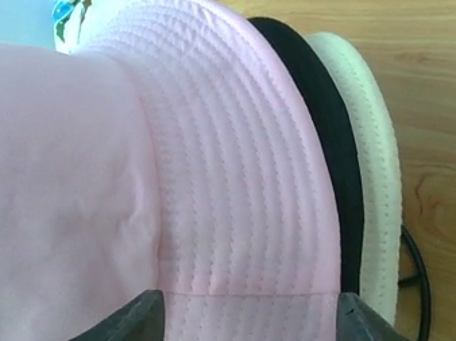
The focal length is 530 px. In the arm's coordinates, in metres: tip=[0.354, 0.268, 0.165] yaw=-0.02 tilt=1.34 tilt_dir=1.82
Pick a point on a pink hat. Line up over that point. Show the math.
Pink hat: at (30, 186)
Going straight down, the gripper lands at: (314, 318)
Gap right in the picture ≈ -0.038 m
Gap up in the picture ≈ 0.033 m
Picture right, in the arm's axes = (cos(yaw), sin(yaw)) = (cos(-0.02), sin(-0.02)) = (1.000, -0.020)
Picture up, in the arm's axes = (-sin(yaw), cos(yaw)) = (0.020, 1.000)
Move = gap right × picture right + gap up × picture up = -0.038 × (1.000, -0.020) + 0.033 × (0.020, 1.000) = (-0.037, 0.034) m
New position = tip + move = (0.354, 0.268) + (-0.037, 0.034) = (0.317, 0.302) m
Length of the move = √((-0.037)² + 0.034²) = 0.050 m
Lined up already (within 0.02 m)? 0.050 ≥ 0.02, so no
